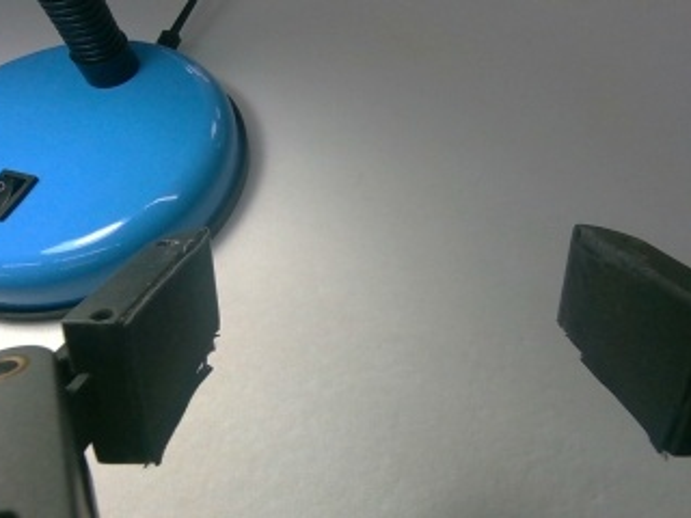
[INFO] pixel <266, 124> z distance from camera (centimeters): 22
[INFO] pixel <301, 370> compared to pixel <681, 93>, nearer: pixel <301, 370>
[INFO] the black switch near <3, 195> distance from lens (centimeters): 17
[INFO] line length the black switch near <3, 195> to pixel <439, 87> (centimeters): 19
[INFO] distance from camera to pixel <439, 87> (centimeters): 23
